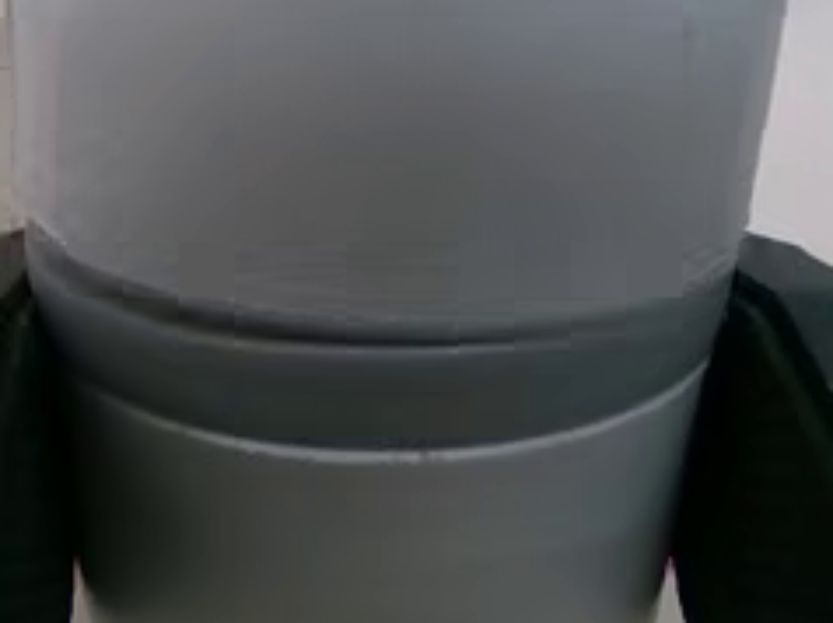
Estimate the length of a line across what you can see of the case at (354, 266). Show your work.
Real span ≈ 3.8 cm
Endpoints: (25, 243), (727, 293)
Span in pixels = √((727 − 25)² + (293 − 243)²) = 704 px
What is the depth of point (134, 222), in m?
0.069
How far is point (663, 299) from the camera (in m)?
0.070
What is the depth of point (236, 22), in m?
0.064
